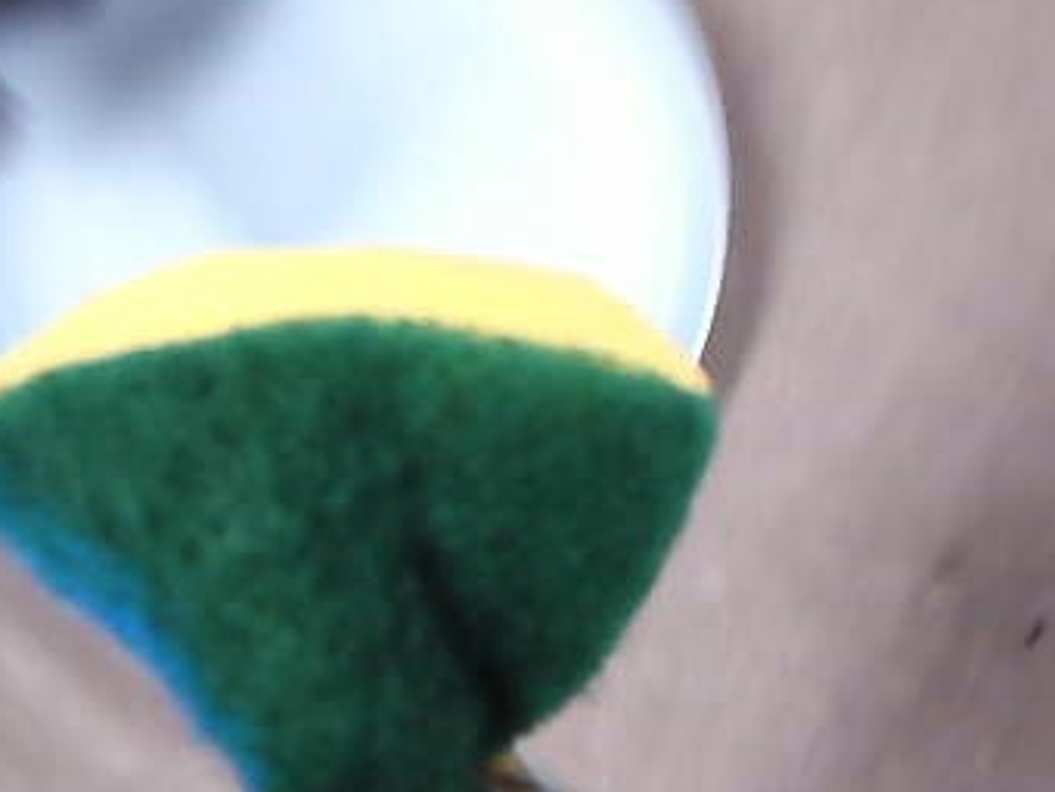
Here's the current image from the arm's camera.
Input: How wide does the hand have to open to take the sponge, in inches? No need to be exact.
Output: about 2in
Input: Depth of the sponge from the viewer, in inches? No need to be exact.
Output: about 4in
